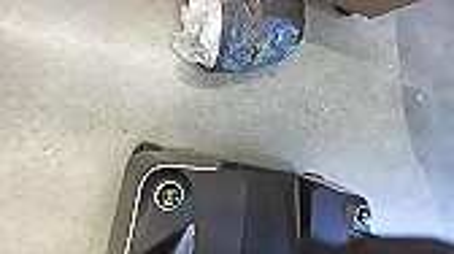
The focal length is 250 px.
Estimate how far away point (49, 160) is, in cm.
64.3
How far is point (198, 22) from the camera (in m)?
0.655
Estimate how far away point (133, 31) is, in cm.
71.4
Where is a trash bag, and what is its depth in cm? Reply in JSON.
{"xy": [239, 33], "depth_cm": 64.1}
